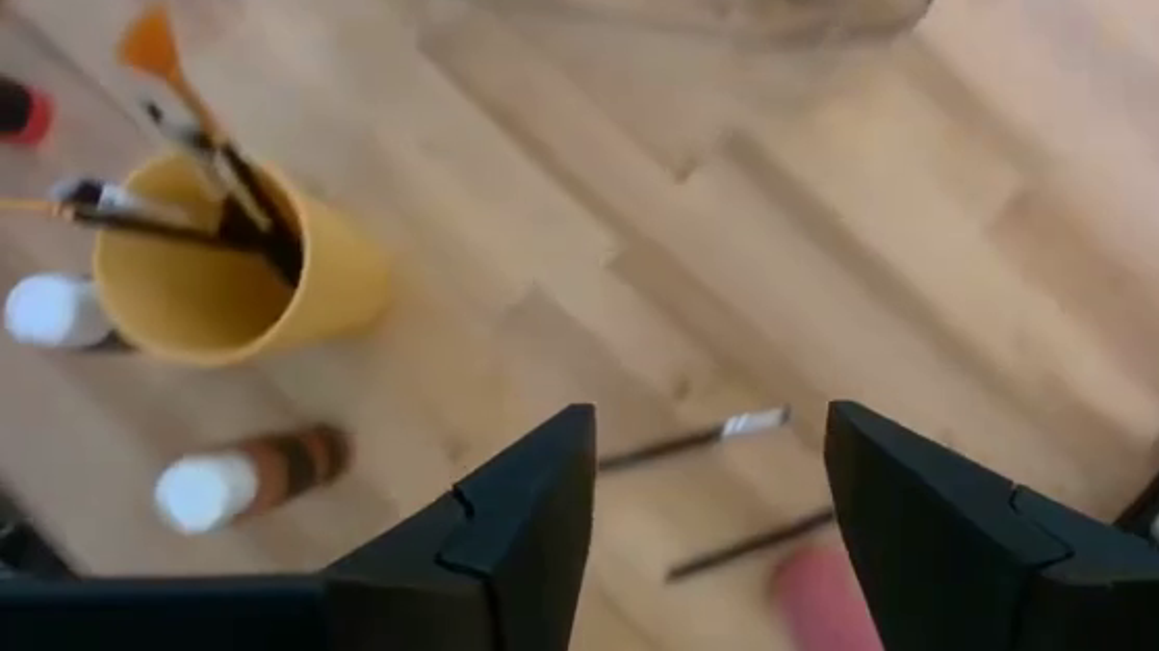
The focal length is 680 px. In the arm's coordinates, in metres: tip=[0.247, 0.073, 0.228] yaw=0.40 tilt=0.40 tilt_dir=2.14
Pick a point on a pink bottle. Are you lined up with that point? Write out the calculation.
Pink bottle: pixel (829, 602)
Going straight down, the gripper lands at: (715, 374)
Error right in the picture ~ 0.056 m
Error up in the picture ~ -0.111 m
Picture right, in the arm's axes = (cos(yaw), sin(yaw)) = (cos(0.40), sin(0.40)) = (0.921, 0.389)
Picture up, in the arm's axes = (-sin(yaw), cos(yaw)) = (-0.389, 0.921)
Move = error right * picture right + error up * picture up = 0.056 * (0.921, 0.389) + (-0.111) * (-0.389, 0.921) = (0.095, -0.080) m
Goal = tip + move = (0.247, 0.073) + (0.095, -0.080) = (0.342, -0.007) m
Length of the move = sqrt(0.095**2 + (-0.080)**2) = 0.124 m
Lined up (within 0.02 m)? 0.124 >= 0.02, so no
